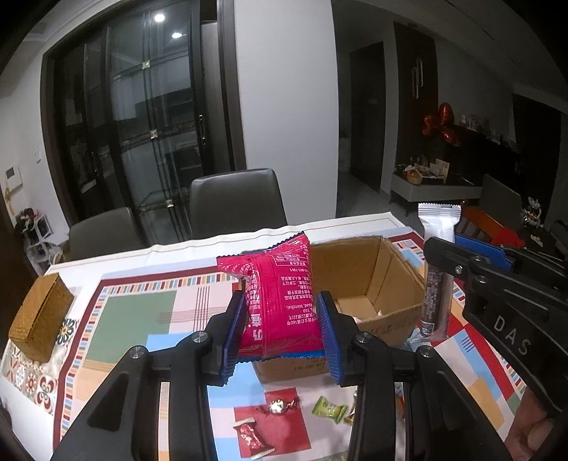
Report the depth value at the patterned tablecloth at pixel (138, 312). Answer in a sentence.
The distance between the lens and the patterned tablecloth at pixel (138, 312) is 40.1 centimeters.
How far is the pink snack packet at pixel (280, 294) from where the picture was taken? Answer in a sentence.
The camera is separated from the pink snack packet at pixel (280, 294) by 9.9 centimeters.
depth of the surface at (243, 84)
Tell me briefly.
The surface at (243, 84) is at a depth of 97.9 centimeters.
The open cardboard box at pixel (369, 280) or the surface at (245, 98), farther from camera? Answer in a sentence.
Of the open cardboard box at pixel (369, 280) and the surface at (245, 98), the one with the larger depth is the surface at (245, 98).
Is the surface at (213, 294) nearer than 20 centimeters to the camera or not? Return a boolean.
false
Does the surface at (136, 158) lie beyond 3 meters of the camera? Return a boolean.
false
